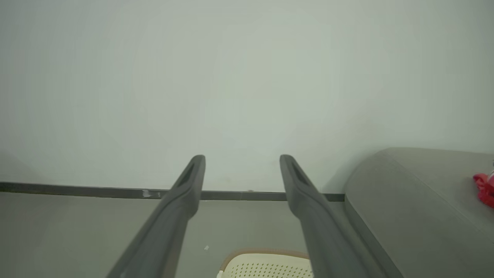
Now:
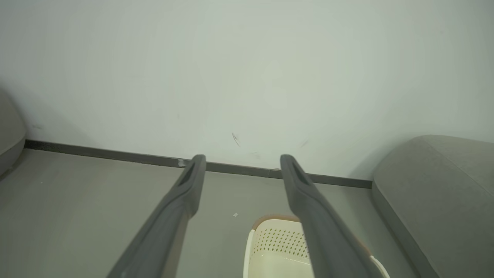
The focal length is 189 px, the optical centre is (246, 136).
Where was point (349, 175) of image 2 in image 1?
[322, 190]
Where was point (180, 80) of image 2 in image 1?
[136, 107]
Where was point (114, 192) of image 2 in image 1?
[68, 234]
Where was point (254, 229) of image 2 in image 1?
[223, 269]
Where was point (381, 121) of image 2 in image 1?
[347, 137]
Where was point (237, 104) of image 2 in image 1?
[201, 129]
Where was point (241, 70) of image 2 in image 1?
[203, 94]
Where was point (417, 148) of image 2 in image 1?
[383, 161]
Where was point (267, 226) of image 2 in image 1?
[239, 262]
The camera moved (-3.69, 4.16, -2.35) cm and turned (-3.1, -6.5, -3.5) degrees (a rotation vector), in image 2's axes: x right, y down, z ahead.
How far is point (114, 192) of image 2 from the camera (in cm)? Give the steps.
In image 1: (68, 234)
Lens distortion: too large to triangulate
Estimated depth ~ 61.6 cm
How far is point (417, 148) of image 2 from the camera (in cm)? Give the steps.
In image 1: (383, 161)
Lens distortion: too large to triangulate
Estimated depth ~ 56.0 cm
